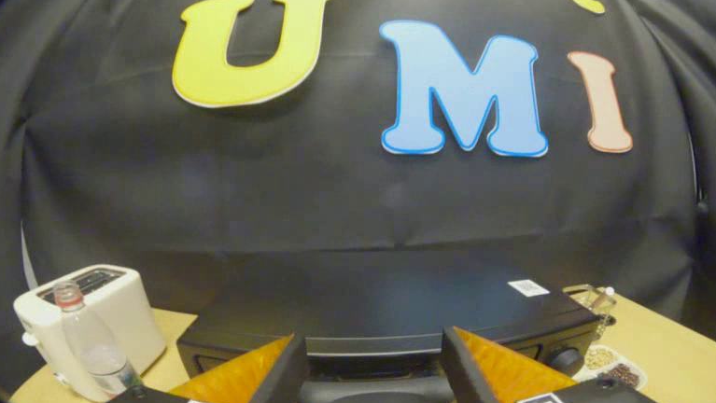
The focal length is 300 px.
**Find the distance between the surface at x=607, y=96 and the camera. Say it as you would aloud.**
fifty-three centimetres

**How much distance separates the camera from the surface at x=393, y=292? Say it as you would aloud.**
twenty-seven centimetres

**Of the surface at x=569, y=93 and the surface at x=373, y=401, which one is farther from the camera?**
the surface at x=569, y=93

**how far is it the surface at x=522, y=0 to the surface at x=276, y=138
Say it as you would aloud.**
seventy-three centimetres

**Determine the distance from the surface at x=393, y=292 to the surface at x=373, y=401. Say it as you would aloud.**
thirteen centimetres

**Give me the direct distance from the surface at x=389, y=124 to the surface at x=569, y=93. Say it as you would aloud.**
forty-five centimetres

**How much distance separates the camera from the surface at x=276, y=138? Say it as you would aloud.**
forty-nine centimetres

